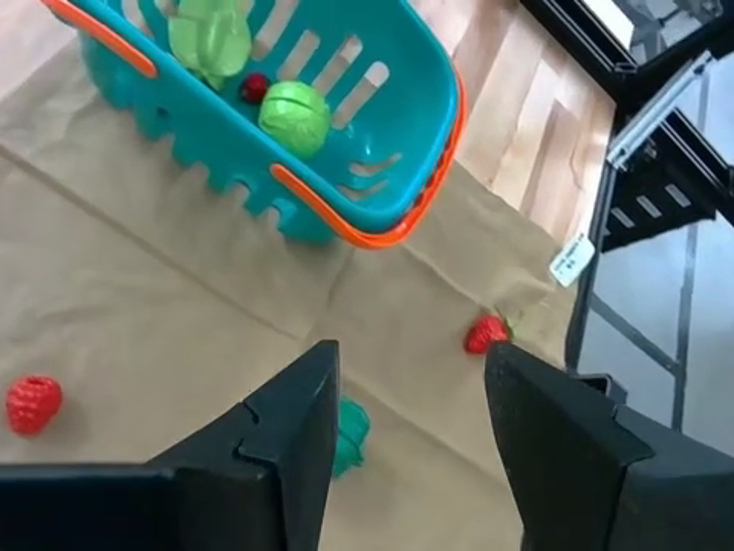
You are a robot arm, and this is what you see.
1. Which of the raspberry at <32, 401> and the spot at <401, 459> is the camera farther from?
The spot at <401, 459>.
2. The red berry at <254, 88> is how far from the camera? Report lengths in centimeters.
Around 35.0 centimeters.
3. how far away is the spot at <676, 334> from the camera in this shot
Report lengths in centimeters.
Around 218.4 centimeters.
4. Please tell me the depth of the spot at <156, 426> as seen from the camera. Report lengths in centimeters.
Around 27.1 centimeters.
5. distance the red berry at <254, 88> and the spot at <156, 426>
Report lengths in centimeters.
Around 23.1 centimeters.
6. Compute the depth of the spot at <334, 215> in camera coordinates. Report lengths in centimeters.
Around 25.8 centimeters.
